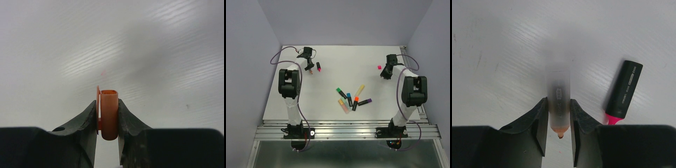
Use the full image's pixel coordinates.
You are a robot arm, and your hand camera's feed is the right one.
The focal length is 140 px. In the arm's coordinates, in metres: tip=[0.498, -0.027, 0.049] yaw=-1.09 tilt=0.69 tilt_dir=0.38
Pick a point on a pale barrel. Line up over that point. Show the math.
Pale barrel: pixel (558, 88)
Going straight down, the gripper lands at: (559, 100)
Gap right in the image ~ 0.000 m
Gap up in the image ~ 0.019 m
Image right, in the arm's axes = (cos(yaw), sin(yaw)) = (cos(-1.09), sin(-1.09)) = (0.462, -0.887)
Image up, in the arm's axes = (-sin(yaw), cos(yaw)) = (0.887, 0.462)
Move = gap right * image right + gap up * image up = 0.000 * (0.462, -0.887) + 0.019 * (0.887, 0.462) = (0.017, 0.009) m
Goal = tip + move = (0.498, -0.027) + (0.017, 0.009) = (0.515, -0.018) m
Distance to move = sqrt(0.017**2 + 0.009**2) = 0.019 m
Lined up before moving (within 0.02 m)? 0.019 < 0.02, so yes
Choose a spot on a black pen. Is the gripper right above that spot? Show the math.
Black pen: pixel (623, 89)
Going straight down, the gripper lands at: (559, 100)
Gap right in the image ~ 0.081 m
Gap up in the image ~ 0.008 m
Image right, in the arm's axes = (cos(yaw), sin(yaw)) = (cos(-1.09), sin(-1.09)) = (0.462, -0.887)
Image up, in the arm's axes = (-sin(yaw), cos(yaw)) = (0.887, 0.462)
Move = gap right * image right + gap up * image up = 0.081 * (0.462, -0.887) + 0.008 * (0.887, 0.462) = (0.045, -0.068) m
Goal = tip + move = (0.498, -0.027) + (0.045, -0.068) = (0.543, -0.095) m
Distance to move = sqrt(0.045**2 + (-0.068)**2) = 0.082 m
Lined up (within 0.02 m)? 0.082 >= 0.02, so no
